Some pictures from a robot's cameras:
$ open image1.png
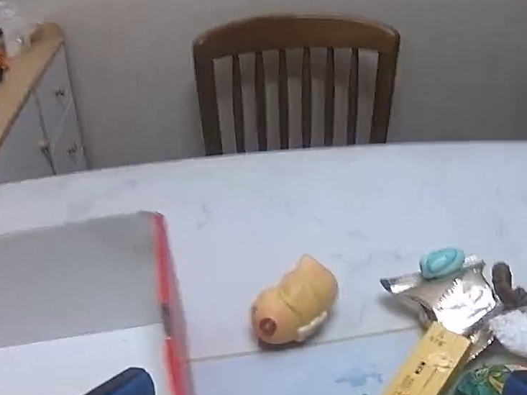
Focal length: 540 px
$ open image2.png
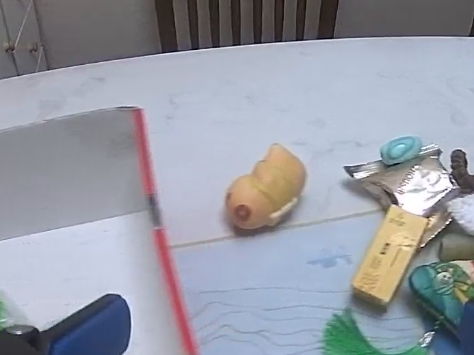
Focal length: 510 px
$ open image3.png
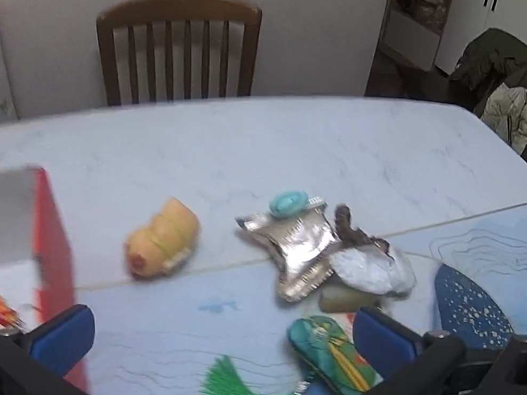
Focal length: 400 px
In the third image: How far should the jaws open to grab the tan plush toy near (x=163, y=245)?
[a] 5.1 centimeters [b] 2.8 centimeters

[a]

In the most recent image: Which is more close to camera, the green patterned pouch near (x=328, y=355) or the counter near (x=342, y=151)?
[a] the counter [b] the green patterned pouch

[b]

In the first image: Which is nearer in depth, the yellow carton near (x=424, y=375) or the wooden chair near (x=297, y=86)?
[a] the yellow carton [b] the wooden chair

[a]

